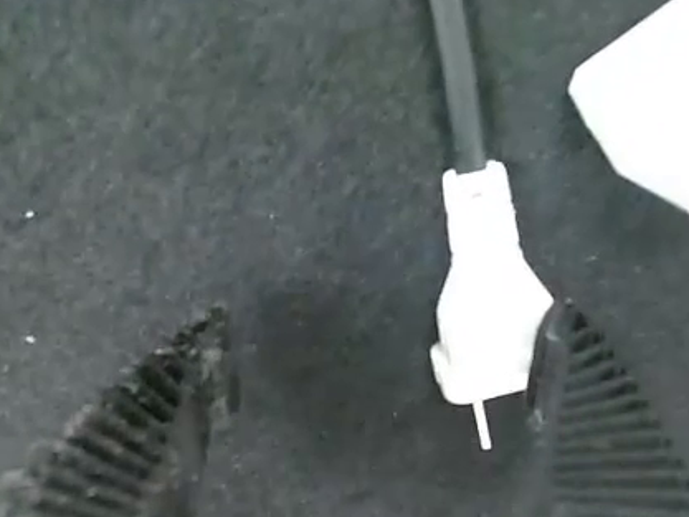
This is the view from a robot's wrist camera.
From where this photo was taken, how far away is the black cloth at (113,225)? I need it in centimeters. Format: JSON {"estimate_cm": 12.3}
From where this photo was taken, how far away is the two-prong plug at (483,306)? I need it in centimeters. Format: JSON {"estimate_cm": 12.8}
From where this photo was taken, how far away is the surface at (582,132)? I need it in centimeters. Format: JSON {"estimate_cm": 12.5}
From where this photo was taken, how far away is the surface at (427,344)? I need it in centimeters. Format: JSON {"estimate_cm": 13.7}
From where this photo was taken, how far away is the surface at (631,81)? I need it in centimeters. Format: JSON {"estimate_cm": 11.3}
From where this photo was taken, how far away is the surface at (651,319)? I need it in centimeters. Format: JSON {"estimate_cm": 14.0}
